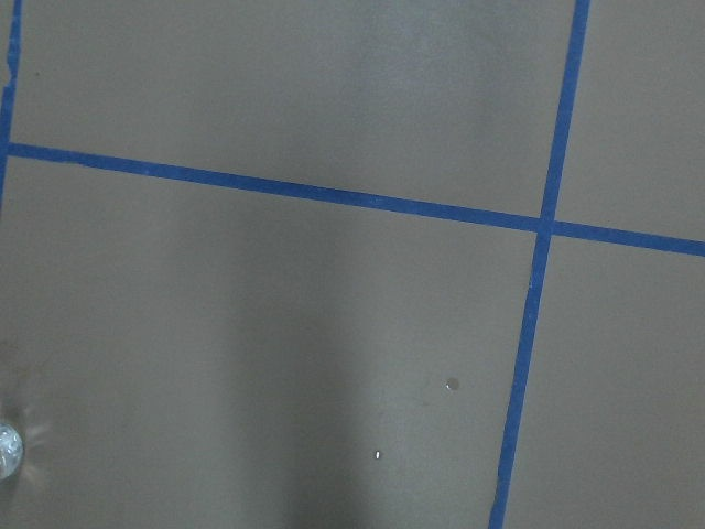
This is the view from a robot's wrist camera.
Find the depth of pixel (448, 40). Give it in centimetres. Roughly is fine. 36 centimetres
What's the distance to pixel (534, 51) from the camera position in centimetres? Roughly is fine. 36 centimetres
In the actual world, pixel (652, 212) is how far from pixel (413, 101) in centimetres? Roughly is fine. 18 centimetres
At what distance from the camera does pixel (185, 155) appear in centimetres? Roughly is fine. 37 centimetres
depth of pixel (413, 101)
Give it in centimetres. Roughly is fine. 36 centimetres
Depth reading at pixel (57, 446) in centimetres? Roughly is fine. 38 centimetres
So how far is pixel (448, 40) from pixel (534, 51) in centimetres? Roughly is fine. 6 centimetres
